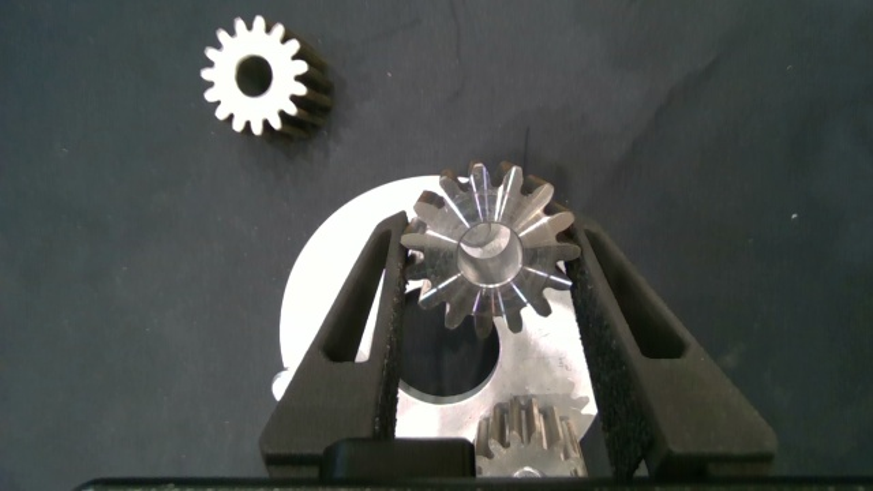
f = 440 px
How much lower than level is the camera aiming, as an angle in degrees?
79
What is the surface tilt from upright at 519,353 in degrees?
89
